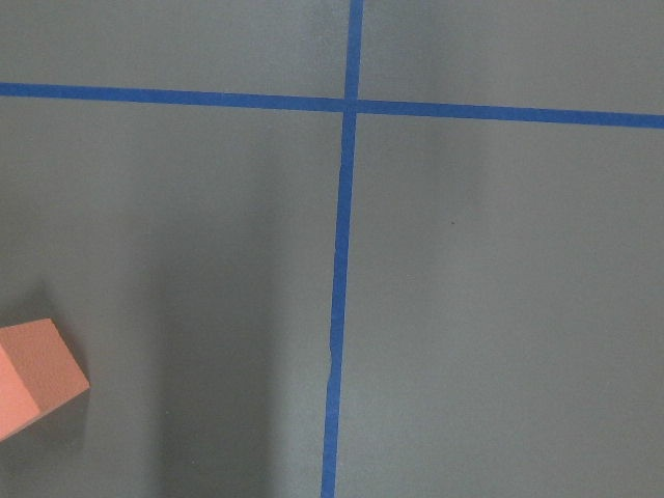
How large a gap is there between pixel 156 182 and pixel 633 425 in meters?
0.40

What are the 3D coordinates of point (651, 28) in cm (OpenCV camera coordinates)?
(24.1, -16.6, 36.0)

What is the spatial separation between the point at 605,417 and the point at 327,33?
355 millimetres

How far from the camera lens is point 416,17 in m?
0.36

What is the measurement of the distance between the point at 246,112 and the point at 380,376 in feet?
0.73

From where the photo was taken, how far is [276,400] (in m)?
0.36

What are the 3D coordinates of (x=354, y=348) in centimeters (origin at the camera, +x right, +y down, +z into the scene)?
(1.7, 7.5, 35.7)

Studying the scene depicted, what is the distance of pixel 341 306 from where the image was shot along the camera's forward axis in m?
0.36

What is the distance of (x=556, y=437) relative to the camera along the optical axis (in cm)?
35.6

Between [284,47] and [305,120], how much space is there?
2.28 inches

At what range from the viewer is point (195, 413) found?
356 mm

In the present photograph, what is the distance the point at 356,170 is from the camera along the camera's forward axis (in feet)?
1.18

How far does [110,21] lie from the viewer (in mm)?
361

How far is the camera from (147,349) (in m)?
0.36

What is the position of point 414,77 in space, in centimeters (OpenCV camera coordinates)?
(6.2, -12.8, 36.0)

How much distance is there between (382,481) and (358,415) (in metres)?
0.05

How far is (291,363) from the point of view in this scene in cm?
35.7

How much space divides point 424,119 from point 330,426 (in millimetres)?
240
